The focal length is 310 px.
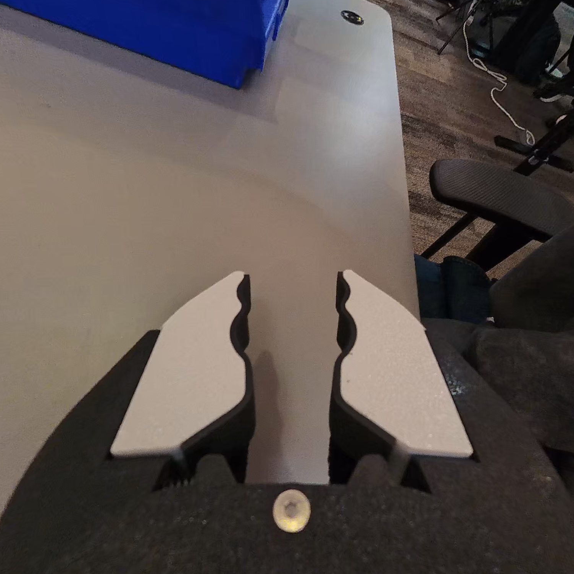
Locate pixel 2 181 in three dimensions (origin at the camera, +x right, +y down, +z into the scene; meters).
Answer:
(-0.181, -0.066, 0.204)

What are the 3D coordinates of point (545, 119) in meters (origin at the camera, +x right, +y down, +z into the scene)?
(1.838, -1.184, 2.167)

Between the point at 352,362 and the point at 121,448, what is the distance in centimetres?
5.5

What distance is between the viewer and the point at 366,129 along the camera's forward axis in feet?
1.089

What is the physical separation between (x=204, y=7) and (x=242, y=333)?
0.279m

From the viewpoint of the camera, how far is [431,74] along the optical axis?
80.78 inches

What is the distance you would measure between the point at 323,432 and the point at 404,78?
7.660 feet

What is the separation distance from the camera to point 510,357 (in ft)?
0.671

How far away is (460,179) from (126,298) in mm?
387

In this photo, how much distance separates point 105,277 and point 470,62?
3.054 meters

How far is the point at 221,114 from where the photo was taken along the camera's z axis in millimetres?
286

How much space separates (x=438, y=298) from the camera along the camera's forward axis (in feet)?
1.263

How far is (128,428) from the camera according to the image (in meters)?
0.065

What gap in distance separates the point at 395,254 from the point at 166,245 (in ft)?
0.587

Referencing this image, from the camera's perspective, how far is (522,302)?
0.926 ft

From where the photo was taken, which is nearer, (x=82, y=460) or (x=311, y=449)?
(x=82, y=460)

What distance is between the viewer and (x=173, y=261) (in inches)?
8.13

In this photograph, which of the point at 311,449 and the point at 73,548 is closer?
the point at 73,548

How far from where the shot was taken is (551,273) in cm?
26.5

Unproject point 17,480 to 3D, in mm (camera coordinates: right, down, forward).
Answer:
(-120, 87, 138)
